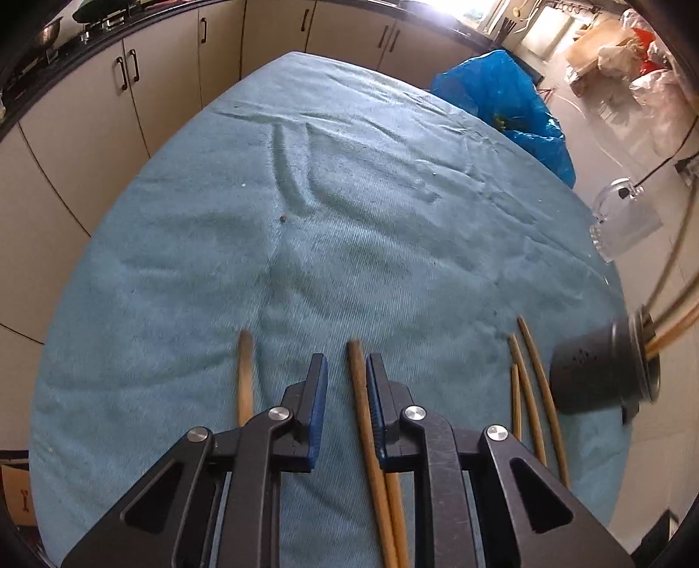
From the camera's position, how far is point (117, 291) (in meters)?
0.120

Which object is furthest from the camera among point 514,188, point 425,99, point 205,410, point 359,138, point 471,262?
point 425,99

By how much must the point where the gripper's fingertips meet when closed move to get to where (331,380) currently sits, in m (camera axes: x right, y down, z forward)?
(-0.008, 0.013, 0.009)

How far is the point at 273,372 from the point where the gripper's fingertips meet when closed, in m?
0.040

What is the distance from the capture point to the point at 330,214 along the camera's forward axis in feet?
0.593

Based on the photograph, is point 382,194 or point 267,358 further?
point 382,194

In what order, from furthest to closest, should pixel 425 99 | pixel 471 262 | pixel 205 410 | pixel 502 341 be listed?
pixel 425 99, pixel 471 262, pixel 502 341, pixel 205 410

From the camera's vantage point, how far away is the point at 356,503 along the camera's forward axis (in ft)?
0.377

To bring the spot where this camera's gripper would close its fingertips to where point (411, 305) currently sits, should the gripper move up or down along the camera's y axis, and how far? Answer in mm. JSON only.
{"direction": "up", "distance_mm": 26}

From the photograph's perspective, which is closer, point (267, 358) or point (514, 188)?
point (267, 358)

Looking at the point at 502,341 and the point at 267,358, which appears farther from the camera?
the point at 502,341

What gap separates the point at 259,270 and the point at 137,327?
8.3 cm

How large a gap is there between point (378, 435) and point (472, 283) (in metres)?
0.154

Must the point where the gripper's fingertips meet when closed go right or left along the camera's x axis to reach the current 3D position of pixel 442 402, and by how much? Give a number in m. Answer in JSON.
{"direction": "right", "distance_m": 0.060}

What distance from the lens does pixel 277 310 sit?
146 mm

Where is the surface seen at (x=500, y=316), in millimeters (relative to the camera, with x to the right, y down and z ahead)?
(122, 20, 188)

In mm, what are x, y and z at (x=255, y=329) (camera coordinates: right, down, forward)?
(-50, 20, 139)

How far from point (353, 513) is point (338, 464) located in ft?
0.111

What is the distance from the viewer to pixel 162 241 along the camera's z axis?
0.140 metres

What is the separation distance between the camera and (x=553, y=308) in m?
0.214

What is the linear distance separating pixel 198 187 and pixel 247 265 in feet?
0.254

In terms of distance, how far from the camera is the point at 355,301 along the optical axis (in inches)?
6.34

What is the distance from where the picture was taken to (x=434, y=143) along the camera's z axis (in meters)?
0.257

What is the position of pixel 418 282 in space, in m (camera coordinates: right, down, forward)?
(0.049, -0.007, 0.178)

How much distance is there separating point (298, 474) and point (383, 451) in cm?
7.6

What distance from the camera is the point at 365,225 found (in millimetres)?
185

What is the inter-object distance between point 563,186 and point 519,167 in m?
0.163
